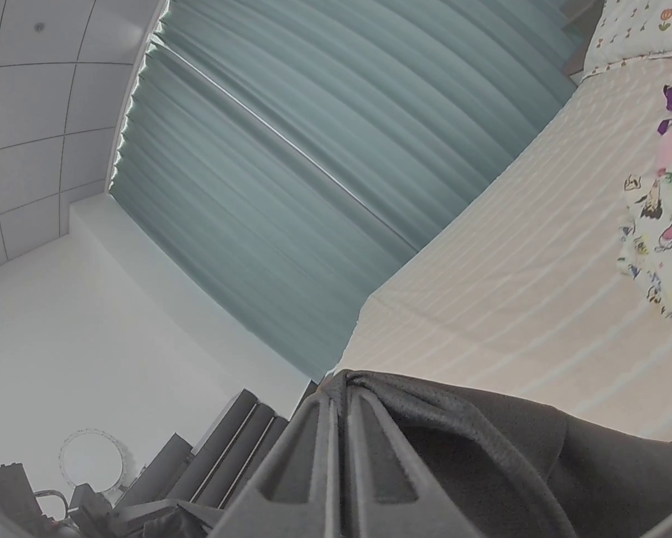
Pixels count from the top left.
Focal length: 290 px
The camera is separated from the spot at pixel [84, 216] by 2145 mm.
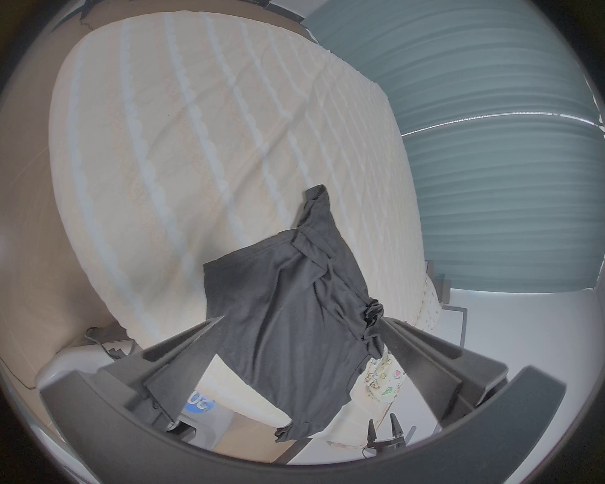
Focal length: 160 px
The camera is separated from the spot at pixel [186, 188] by 153 mm.
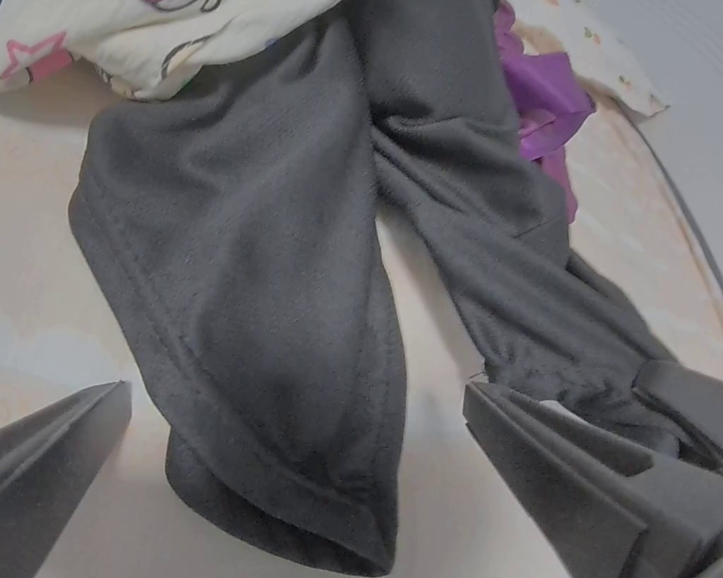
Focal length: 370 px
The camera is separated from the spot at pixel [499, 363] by 125 mm.
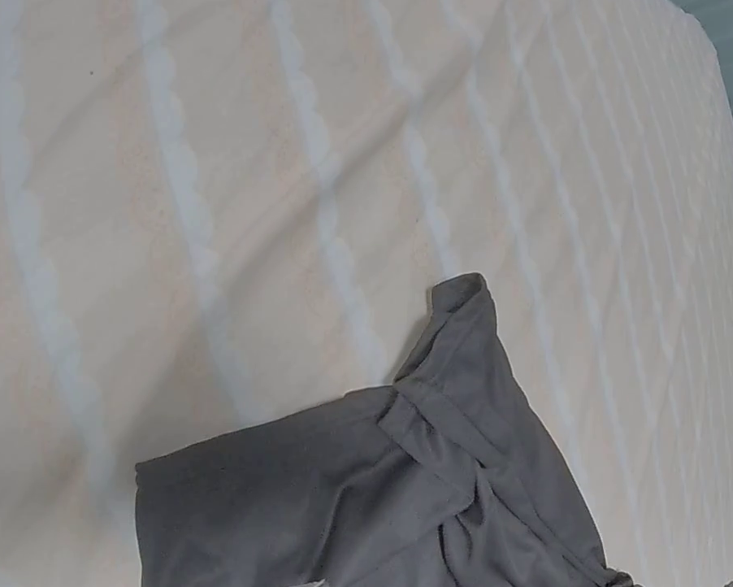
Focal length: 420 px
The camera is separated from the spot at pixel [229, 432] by 206 mm.
